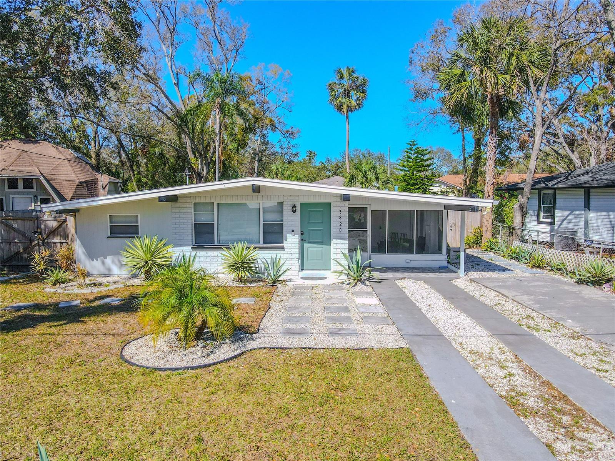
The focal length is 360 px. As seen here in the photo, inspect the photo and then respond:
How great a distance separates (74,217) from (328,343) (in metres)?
9.06

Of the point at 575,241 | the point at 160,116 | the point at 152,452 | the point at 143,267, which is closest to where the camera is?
the point at 152,452

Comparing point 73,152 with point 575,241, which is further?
point 73,152

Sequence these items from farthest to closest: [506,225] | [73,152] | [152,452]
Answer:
[73,152] > [506,225] > [152,452]

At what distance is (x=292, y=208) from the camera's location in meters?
10.6

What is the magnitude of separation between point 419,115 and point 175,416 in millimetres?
23391

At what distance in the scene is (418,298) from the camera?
8.43m

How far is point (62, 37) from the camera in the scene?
1066 centimetres

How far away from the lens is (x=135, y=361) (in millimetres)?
5070

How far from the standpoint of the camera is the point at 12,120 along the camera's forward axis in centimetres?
1173

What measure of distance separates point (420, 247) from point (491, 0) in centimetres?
1417

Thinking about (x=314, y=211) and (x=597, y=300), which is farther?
(x=314, y=211)

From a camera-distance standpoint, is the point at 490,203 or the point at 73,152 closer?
the point at 490,203

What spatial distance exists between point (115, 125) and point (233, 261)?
642 inches

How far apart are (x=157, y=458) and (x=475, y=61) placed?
17178 millimetres

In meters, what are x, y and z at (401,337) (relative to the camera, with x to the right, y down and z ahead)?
(1.58, 1.79, 6.12)

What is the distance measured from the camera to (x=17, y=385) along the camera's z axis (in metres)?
4.39

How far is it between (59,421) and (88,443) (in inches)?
23.4

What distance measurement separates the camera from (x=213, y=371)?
15.7 feet

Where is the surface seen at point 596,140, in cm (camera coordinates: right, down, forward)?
(1724, -535, 2173)

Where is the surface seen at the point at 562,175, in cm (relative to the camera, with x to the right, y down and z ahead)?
(1273, -274, 1816)

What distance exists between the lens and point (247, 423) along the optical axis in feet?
12.1

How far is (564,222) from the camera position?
1656cm
